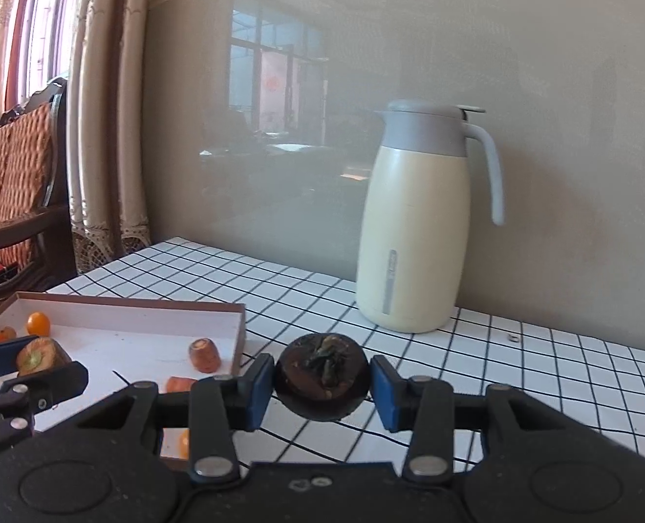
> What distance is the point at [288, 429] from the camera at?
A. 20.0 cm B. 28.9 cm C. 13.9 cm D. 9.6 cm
B. 28.9 cm
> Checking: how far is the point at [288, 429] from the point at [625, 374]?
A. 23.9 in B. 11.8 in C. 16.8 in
C. 16.8 in
